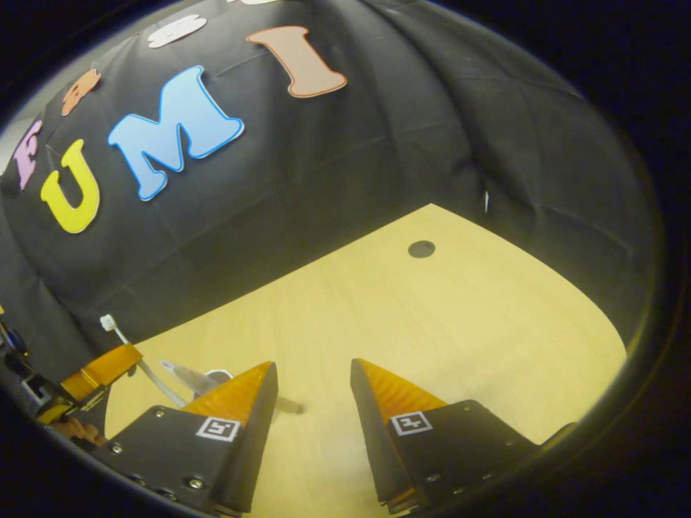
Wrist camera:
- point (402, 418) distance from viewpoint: 0.070m.
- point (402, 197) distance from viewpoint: 0.601m.
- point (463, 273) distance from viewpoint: 0.359m.
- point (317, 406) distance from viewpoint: 0.232m.
